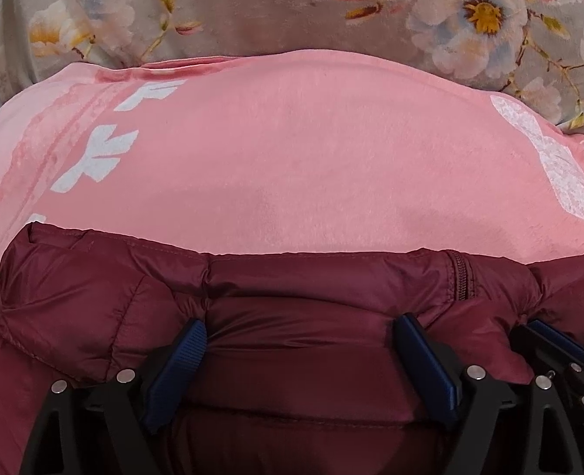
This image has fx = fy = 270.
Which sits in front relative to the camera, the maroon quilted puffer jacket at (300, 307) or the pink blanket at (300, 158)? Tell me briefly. Should be the maroon quilted puffer jacket.
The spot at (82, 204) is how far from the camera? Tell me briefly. About 18.6cm from the camera.
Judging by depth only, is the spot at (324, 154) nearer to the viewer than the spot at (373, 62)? Yes.
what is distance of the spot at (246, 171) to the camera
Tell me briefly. 20.0cm.
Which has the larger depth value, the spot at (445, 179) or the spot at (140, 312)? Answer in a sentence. The spot at (445, 179) is the farther one.
